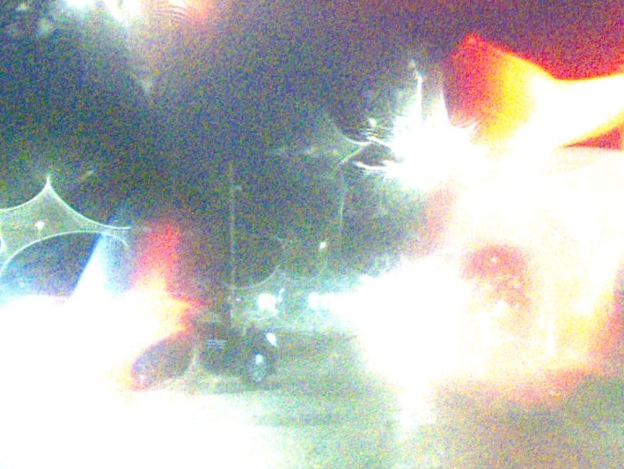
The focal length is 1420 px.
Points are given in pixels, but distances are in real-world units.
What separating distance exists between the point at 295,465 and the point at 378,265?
63974 mm

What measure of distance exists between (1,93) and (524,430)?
13437 millimetres

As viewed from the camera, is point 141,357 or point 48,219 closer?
point 141,357

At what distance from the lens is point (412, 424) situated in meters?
76.6

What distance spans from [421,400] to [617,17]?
61.7 m

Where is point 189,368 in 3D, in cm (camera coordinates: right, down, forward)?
(-204, 215, 2409)

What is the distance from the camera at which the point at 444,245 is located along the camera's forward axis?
7702cm

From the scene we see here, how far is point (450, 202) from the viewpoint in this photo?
77.1 meters

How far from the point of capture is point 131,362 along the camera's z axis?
75.5 feet

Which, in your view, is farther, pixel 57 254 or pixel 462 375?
pixel 462 375

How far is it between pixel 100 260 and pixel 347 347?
169ft

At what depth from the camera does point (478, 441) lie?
51.9 ft

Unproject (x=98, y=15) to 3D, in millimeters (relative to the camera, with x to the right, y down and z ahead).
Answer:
(-3790, -3722, 26285)

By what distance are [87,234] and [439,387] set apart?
171ft

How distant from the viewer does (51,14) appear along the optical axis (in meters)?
25.9

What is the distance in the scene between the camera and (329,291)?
7716 cm

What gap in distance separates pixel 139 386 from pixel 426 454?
9.68 m

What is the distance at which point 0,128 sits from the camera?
26.1m

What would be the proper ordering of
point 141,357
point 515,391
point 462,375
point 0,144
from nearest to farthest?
point 515,391
point 141,357
point 0,144
point 462,375

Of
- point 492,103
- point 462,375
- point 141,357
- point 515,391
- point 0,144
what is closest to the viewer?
point 515,391

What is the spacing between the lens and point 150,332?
77.1ft

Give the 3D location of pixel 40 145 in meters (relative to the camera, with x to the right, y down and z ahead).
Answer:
(-4.81, -1.50, 26.17)

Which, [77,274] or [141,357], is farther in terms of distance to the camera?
[77,274]
